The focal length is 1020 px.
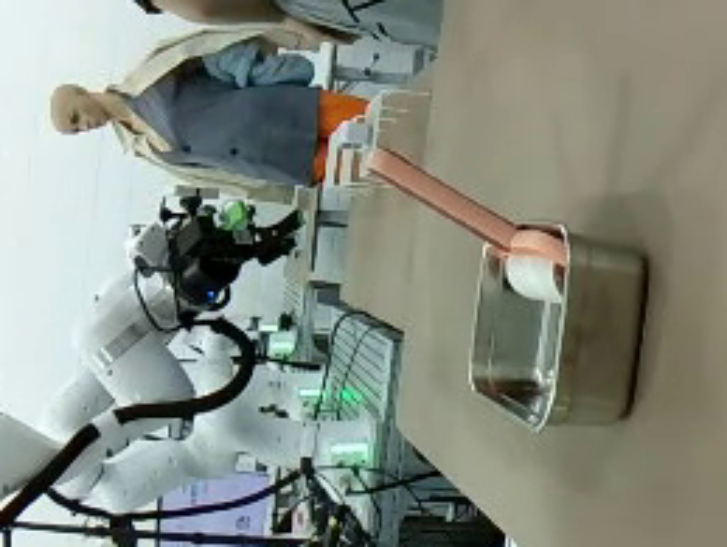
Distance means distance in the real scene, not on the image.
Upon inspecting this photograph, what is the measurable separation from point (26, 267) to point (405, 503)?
3.364 meters

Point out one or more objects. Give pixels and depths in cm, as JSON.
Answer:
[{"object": "pan", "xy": [565, 329], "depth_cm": 57.0}]

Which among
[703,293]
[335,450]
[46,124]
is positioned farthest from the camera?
[46,124]

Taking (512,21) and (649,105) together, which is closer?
(649,105)

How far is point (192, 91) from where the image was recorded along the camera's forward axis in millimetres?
3221

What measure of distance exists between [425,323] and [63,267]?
416.5 cm

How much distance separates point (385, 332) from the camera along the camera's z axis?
229.5cm

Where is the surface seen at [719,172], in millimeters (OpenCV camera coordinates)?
(191, -56, 525)

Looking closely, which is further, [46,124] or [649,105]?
[46,124]

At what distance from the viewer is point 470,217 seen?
2.130 ft

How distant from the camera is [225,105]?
127.98 inches

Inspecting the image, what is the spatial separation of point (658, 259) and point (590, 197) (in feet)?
0.414

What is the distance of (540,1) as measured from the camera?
86.1cm

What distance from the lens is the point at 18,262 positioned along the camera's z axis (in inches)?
194.56

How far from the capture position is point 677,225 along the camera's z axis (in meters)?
0.566

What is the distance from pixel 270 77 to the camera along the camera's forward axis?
11.063ft

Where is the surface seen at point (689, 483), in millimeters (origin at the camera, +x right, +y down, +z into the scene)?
(173, 112, 517)

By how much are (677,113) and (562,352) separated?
15.9 centimetres
